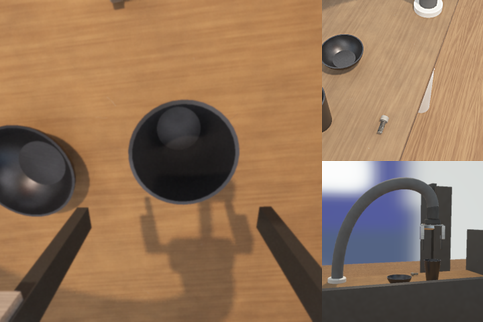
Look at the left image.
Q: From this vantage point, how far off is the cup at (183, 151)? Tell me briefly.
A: That's 26.0 centimeters.
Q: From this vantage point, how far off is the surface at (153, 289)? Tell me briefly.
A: That's 36.2 centimeters.
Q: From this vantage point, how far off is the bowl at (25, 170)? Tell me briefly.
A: That's 28.8 centimeters.
